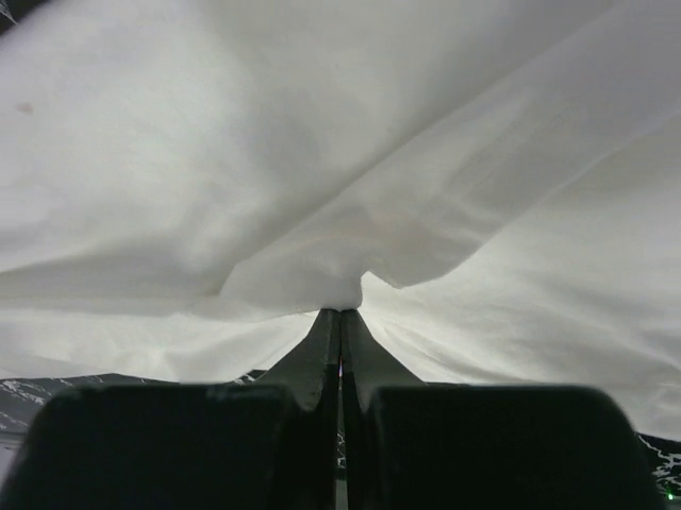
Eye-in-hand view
(1) What is the distance between pixel (526, 66) and pixel (5, 325), measured point to point? Use inches.
Solution: In the real scene, pixel (526, 66) and pixel (5, 325) are separated by 13.3 inches, point to point.
(2) Is it the case that pixel (613, 368) lies farther from the camera than pixel (333, 191)? Yes or no?
Solution: Yes
(3) Could you tell me how far apart pixel (333, 32) and pixel (613, 368) really are? Use inches.
Solution: The straight-line distance between pixel (333, 32) and pixel (613, 368) is 7.0 inches.
(4) Say how far pixel (333, 191) is from pixel (366, 35). Use inches.
Solution: The actual distance between pixel (333, 191) and pixel (366, 35) is close to 2.2 inches.
(5) Would you say pixel (333, 32) lies more than 7 inches from where the camera is? Yes or no?
Solution: No
(6) Pixel (5, 325) and pixel (366, 35): which one is nearer to the camera?
Solution: In the depth comparison of pixel (5, 325) and pixel (366, 35), the closer one is pixel (366, 35).
